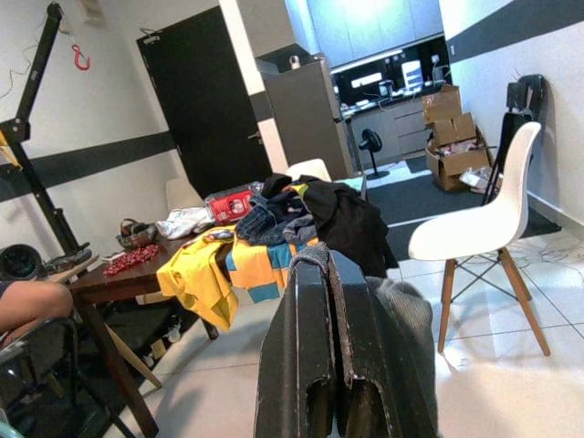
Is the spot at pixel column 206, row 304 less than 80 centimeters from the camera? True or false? False
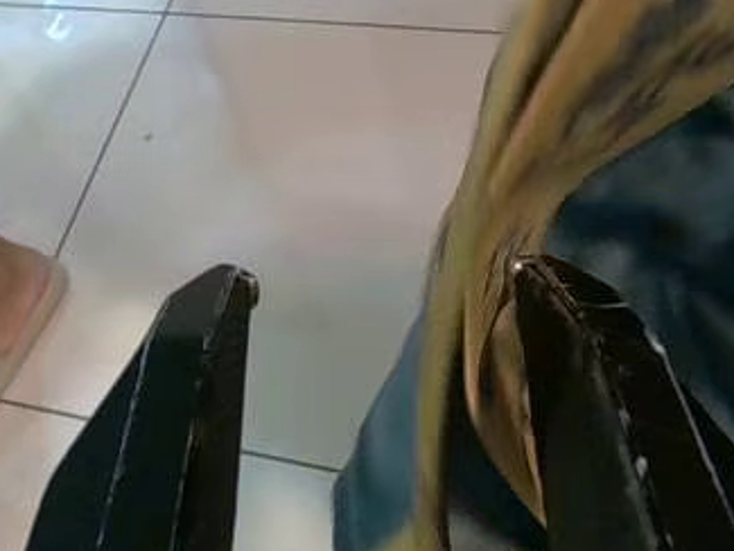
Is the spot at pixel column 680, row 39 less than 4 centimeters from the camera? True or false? False
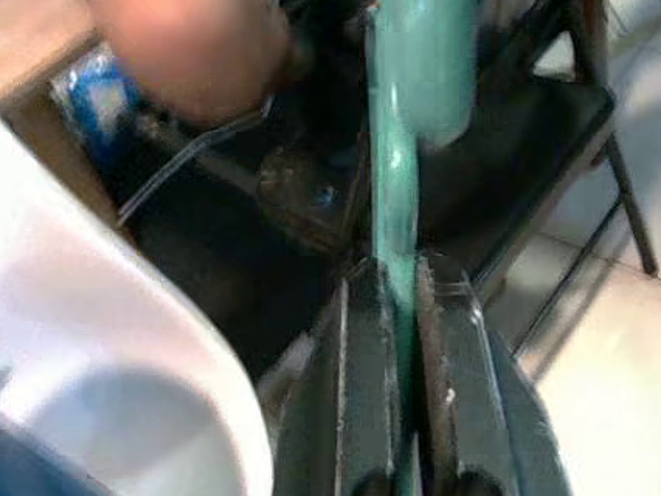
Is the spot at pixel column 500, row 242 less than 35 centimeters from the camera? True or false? False
